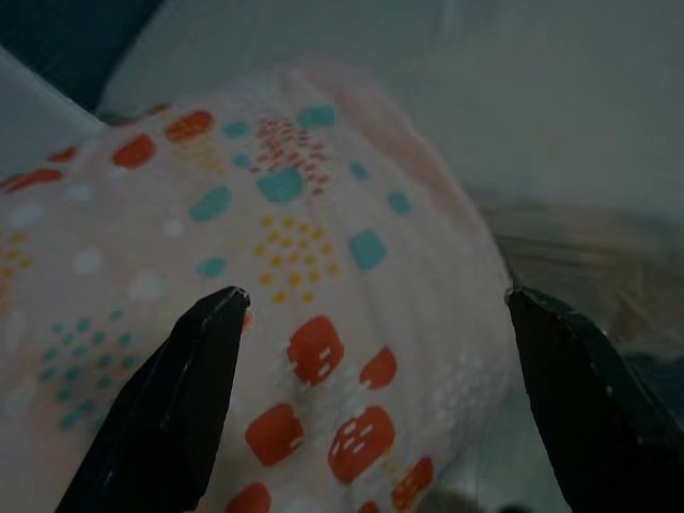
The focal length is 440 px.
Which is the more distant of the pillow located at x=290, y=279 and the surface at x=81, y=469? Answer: the pillow located at x=290, y=279
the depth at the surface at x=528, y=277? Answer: 0.515 m
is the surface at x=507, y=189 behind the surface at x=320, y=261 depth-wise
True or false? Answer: true
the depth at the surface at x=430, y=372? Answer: 0.261 m
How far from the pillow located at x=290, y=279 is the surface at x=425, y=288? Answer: 0.093 m
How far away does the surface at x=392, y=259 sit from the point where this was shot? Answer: 0.267 m
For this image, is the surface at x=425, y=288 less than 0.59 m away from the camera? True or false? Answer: true
